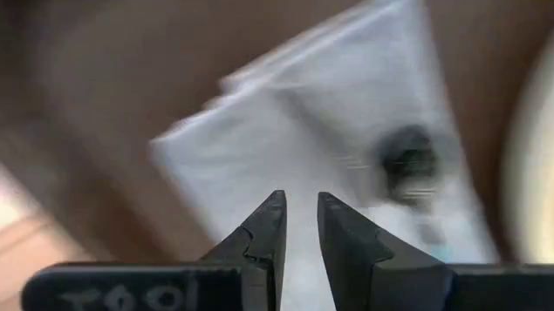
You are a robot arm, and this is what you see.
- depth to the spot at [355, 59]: 12.1 cm
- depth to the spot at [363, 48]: 12.0 cm
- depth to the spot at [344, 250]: 7.4 cm
